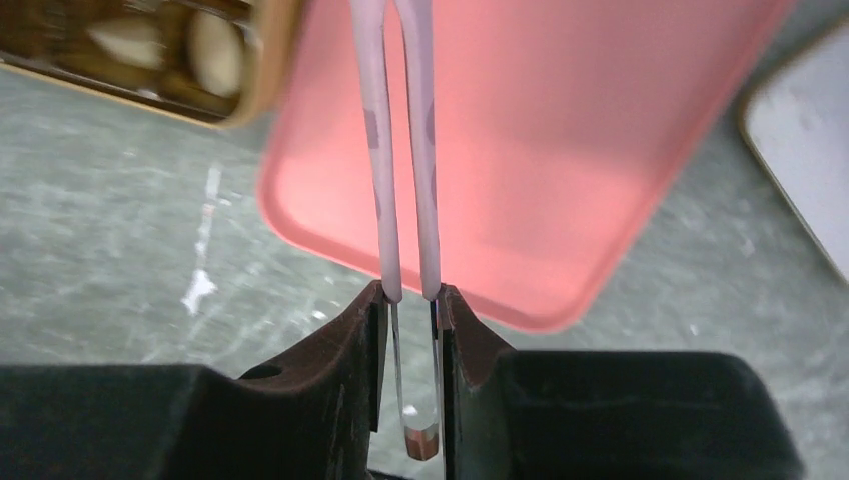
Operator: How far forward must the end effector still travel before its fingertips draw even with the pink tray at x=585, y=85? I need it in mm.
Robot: 139
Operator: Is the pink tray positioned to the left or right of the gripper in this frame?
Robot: right
